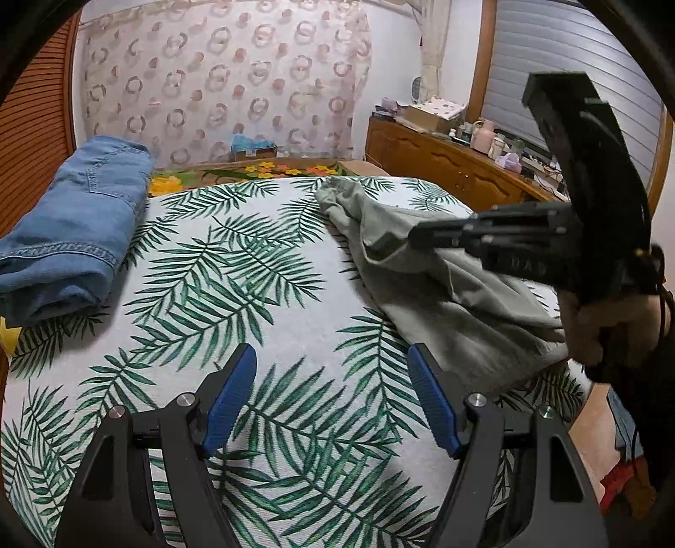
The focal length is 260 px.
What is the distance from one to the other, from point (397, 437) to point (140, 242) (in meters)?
0.31

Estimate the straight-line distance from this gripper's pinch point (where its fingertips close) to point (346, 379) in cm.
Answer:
4.0

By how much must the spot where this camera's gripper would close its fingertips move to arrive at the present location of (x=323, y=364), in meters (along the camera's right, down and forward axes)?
(-0.005, 0.018, 0.035)

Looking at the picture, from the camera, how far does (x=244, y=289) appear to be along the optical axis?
20.8 cm

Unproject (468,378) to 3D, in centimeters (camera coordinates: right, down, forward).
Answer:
(9.8, 6.8, 16.0)

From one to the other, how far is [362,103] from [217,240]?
219.5 cm

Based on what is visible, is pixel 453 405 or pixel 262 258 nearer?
pixel 453 405

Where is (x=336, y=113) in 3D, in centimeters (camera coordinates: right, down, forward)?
(4.3, -138.2, 180.3)

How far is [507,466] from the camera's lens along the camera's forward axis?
0.11 metres

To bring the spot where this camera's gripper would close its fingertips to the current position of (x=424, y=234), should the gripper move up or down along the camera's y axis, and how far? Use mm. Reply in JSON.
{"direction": "up", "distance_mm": 68}

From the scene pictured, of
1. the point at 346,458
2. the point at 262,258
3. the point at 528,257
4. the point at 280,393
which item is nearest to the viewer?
the point at 528,257

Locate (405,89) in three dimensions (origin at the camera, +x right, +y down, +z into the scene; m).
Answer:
(0.668, -1.755, 1.816)

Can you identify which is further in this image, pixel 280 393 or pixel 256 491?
pixel 280 393

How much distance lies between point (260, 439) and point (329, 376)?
5.9 centimetres

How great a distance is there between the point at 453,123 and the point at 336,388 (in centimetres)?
199.6

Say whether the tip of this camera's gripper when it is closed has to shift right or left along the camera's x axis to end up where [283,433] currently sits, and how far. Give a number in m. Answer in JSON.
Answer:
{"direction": "left", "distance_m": 0.026}

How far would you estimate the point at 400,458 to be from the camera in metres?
0.12

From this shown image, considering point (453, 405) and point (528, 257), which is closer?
point (453, 405)

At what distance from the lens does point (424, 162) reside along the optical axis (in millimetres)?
1559

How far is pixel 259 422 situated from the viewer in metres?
0.13

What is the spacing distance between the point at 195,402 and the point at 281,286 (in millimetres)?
149

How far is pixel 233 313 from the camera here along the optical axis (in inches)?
7.39

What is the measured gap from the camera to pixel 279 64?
4.582ft

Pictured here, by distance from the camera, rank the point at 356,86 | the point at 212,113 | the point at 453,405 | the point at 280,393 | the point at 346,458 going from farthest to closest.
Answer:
the point at 356,86 > the point at 212,113 > the point at 280,393 > the point at 346,458 > the point at 453,405

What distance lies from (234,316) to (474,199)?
4.945ft

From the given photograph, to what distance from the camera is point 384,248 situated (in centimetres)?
20.9

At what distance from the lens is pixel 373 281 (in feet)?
0.72
